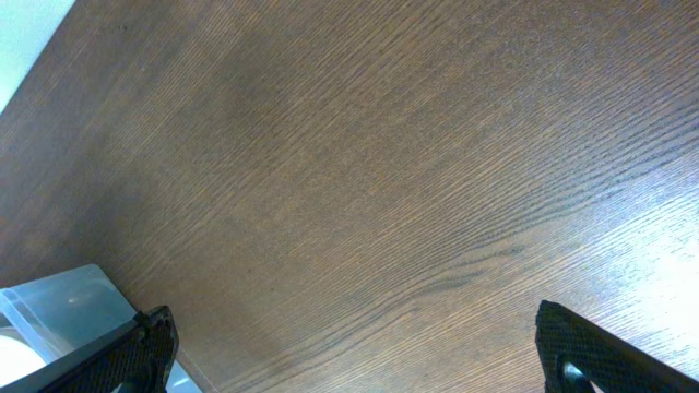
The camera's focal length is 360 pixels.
| camera proximity point 31,195 vs point 487,238 | point 487,238 |
| point 333,154 distance from lens (mm) | 297 |
| Distance (point 74,72, point 333,154) (mm) | 283 |
| depth to point 86,287 (mm) | 361 |
| Distance (point 528,337, point 487,238) (mm) | 88 |
| farther from viewpoint point 560,199 vs point 74,72 | point 74,72 |
| true distance point 31,195 to point 86,287 (mm) | 137 |
